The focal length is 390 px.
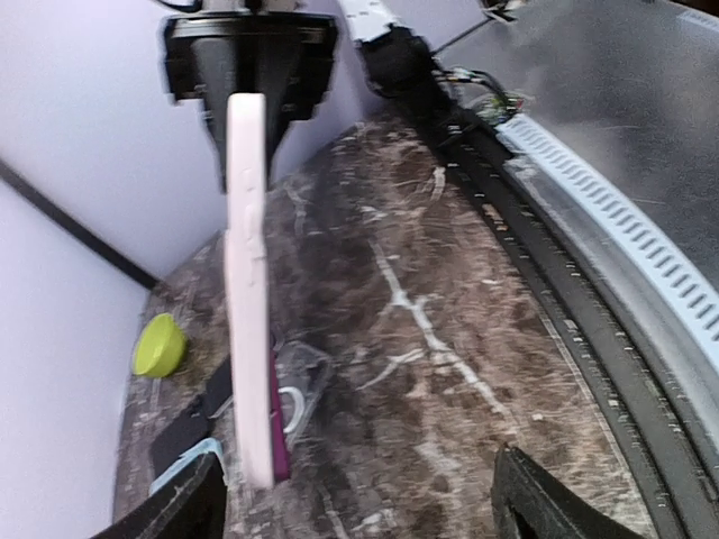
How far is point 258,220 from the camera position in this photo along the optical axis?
12.3 cm

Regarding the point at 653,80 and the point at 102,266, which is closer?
the point at 653,80

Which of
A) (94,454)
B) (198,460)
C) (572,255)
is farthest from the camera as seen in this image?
(94,454)

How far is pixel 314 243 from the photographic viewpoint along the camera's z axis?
0.534 m

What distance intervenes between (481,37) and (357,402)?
25.73 inches

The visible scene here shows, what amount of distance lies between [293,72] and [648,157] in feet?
1.105

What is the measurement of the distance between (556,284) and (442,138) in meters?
0.271

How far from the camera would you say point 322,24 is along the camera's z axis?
0.187m

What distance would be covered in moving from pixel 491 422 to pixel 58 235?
36.95 inches

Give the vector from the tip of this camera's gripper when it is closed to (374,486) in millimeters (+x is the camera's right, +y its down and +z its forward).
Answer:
(18, 126, 194)

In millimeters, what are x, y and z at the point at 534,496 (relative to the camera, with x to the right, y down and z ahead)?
(41, 50, 69)

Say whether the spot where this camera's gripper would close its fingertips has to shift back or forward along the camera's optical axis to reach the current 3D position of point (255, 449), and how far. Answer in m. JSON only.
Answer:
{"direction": "forward", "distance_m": 0.032}

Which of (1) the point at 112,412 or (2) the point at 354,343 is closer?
(2) the point at 354,343

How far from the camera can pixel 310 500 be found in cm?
31.0

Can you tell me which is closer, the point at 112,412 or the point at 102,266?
the point at 112,412

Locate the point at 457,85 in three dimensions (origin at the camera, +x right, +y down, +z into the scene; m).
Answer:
(0.166, -0.285, 0.535)

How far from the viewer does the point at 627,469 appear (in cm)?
18.3

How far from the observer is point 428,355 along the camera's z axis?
1.083 ft

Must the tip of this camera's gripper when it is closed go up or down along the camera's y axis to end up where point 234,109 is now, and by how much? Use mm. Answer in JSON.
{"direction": "up", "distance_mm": 109}

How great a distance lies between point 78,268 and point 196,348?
0.436 metres

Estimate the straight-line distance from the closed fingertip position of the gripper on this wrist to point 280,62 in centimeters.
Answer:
17.8

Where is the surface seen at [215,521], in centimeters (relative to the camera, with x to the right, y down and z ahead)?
(-3.7, 6.8, 8.5)

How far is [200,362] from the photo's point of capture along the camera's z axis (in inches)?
21.45

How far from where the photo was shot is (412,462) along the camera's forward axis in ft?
0.923

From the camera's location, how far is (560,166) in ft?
1.146

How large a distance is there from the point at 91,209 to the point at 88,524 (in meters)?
0.678

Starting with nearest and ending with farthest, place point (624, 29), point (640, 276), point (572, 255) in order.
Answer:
point (640, 276)
point (572, 255)
point (624, 29)
